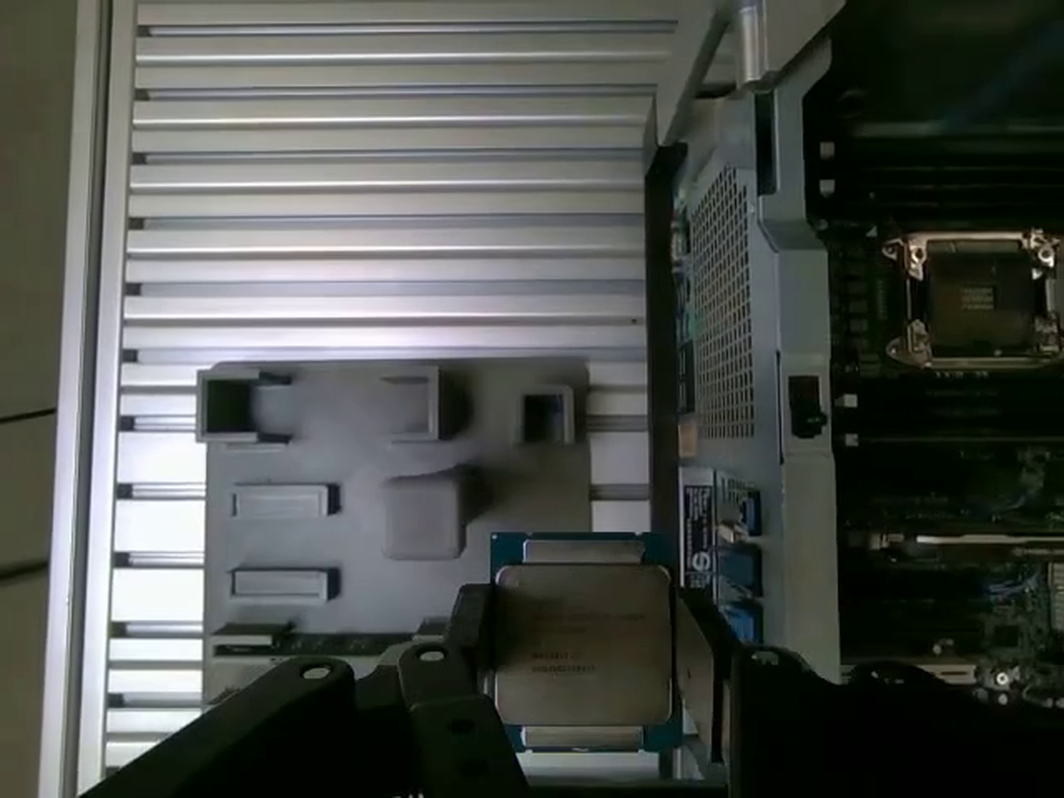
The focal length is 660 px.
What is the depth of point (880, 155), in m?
0.361
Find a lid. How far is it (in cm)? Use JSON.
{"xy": [581, 640], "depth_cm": 15.9}
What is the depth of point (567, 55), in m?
0.392
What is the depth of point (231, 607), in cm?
36.8
